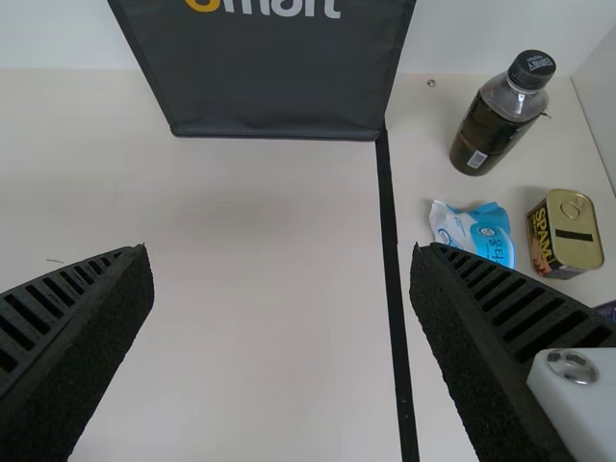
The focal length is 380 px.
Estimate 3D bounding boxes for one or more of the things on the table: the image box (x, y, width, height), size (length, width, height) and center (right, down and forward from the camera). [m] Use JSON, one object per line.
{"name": "yellow spam can", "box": [527, 190, 77, 89], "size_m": [0.106, 0.063, 0.047], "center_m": [0.312, 0.008, 0.464]}

